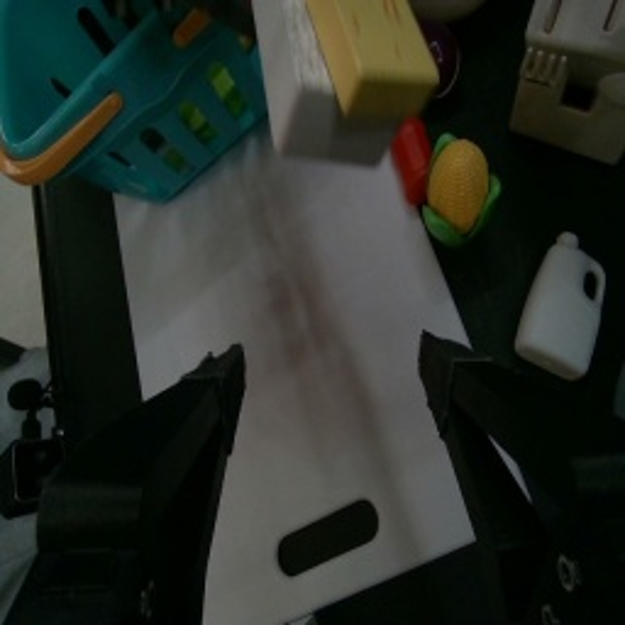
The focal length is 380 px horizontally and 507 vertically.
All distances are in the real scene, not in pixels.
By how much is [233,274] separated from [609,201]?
28.8 centimetres

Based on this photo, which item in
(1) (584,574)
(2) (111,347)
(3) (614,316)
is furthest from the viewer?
(2) (111,347)

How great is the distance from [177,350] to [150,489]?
28.8 cm

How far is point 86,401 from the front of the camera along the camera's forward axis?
0.37 metres

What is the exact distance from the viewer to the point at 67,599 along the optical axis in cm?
6.6

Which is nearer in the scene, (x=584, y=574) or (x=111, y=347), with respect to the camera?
(x=584, y=574)

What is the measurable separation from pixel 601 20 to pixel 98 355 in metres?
0.43

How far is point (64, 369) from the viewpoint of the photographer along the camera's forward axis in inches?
15.21

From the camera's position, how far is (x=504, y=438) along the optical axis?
3.67 inches

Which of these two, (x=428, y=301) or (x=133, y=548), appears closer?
(x=133, y=548)

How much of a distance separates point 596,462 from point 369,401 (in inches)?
8.27

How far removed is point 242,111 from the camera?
0.34 meters

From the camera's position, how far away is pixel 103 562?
7.0cm

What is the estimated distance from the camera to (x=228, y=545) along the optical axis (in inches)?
11.52

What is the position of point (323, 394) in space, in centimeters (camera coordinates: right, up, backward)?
(0.9, -4.6, -29.2)

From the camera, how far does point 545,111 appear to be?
253 millimetres

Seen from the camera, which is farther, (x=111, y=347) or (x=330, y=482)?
(x=111, y=347)

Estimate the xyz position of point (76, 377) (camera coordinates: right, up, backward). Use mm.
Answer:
(-235, -48, -379)

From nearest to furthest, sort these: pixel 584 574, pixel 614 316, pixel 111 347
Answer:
pixel 584 574 → pixel 614 316 → pixel 111 347

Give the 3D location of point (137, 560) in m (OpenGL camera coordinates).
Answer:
(-0.032, -0.034, -0.070)

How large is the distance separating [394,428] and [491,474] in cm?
16.2

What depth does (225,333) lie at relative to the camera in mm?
333
